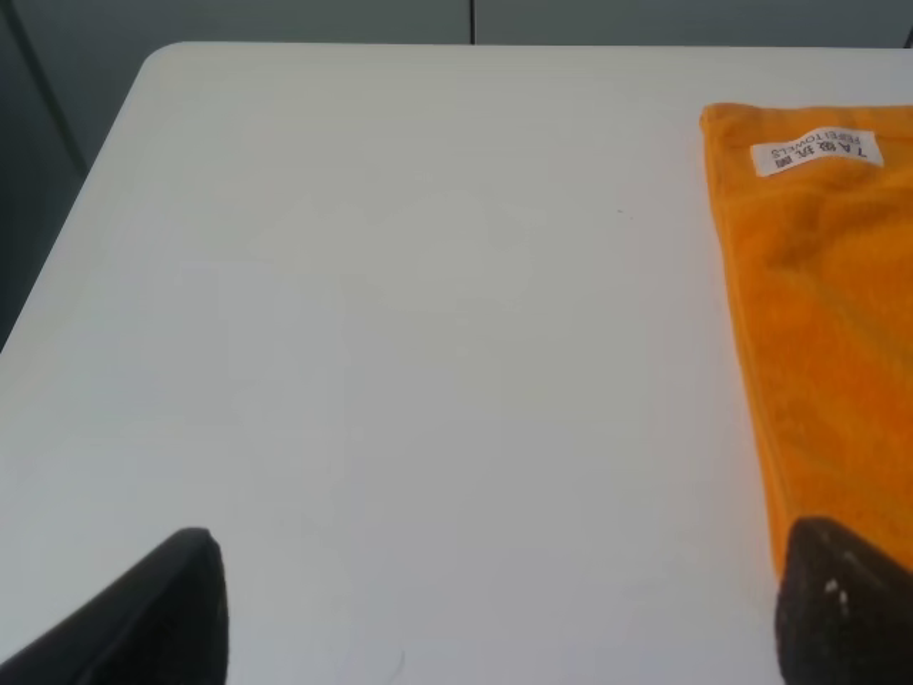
> Along the approach axis, how far is the towel located at x=822, y=313 ahead of the jaws in centimeters?
31.9 cm
> The towel located at x=822, y=313 sideways from the fingers: how far in centimeters?
Right: 18.4 cm
